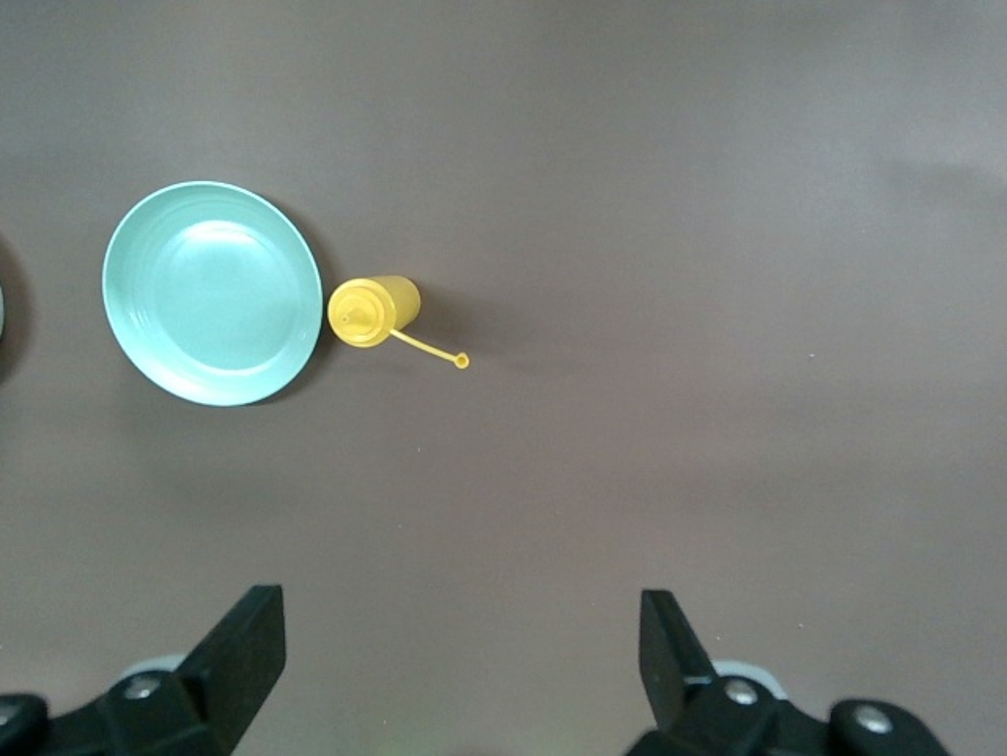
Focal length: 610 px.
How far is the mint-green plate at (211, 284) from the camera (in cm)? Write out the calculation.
Actual span ≈ 19.6 cm
Edges: (212, 183), (212, 403)
Apparent span = 403 − 183 = 220 px
Depth = focal length × actual span ÷ apparent span = 610 × 19.6 ÷ 220 = 54.3 cm
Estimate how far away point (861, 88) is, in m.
0.514
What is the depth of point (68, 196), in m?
0.549
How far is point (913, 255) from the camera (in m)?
0.541
